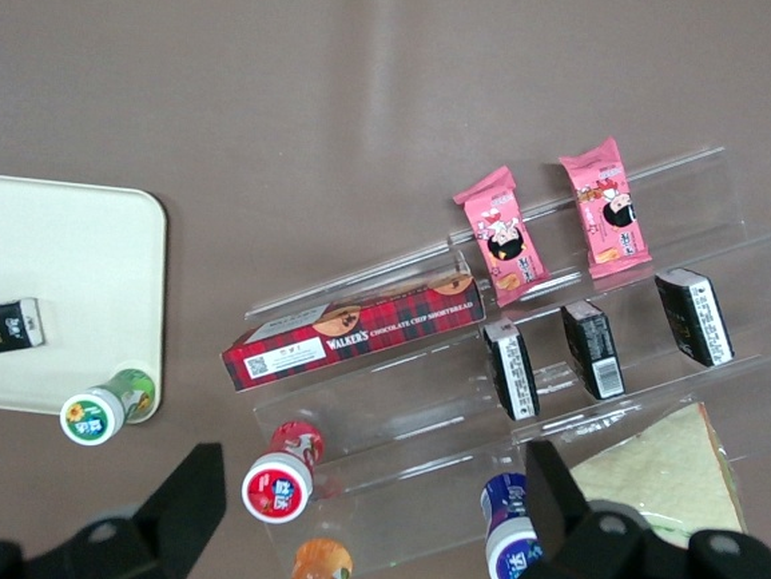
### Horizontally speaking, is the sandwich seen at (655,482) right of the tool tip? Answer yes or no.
Yes

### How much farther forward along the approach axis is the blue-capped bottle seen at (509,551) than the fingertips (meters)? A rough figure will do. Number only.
0.18

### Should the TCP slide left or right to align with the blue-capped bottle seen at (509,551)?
right

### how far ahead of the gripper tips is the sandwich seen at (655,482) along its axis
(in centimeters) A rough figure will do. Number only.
20

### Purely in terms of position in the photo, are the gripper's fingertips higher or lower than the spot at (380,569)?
Higher

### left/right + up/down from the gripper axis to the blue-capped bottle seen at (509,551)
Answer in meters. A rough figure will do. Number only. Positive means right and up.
0.08, -0.17

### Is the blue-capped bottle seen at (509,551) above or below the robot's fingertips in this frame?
Below

